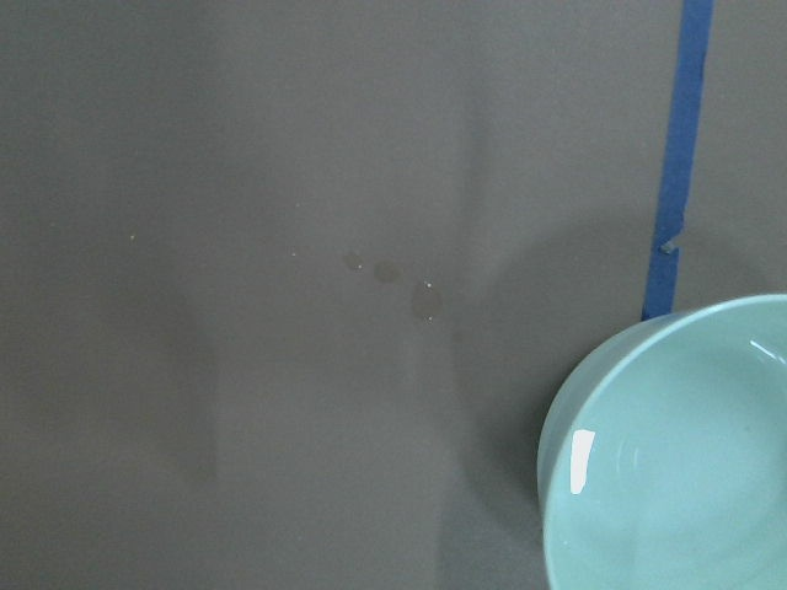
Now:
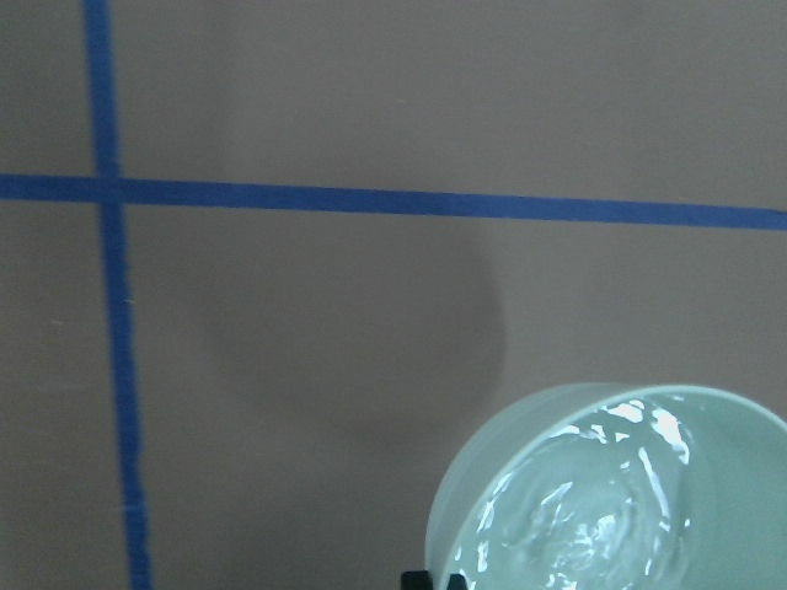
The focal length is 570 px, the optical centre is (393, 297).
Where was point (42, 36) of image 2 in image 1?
out of view
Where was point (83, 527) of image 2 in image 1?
out of view
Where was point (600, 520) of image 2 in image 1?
out of view
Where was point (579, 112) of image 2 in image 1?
out of view
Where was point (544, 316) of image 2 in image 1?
out of view
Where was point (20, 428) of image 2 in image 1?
out of view
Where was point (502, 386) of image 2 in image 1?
out of view
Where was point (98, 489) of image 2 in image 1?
out of view
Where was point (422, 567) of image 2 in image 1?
out of view
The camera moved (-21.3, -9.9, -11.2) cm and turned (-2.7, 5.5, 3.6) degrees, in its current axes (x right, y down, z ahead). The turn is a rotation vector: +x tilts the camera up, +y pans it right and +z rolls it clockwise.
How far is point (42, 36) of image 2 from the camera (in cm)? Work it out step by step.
In image 1: out of view, so can't triangulate
Estimated depth ≈ 22.3 cm
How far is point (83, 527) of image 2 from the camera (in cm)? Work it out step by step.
In image 1: out of view, so can't triangulate
Estimated depth ≈ 25.4 cm
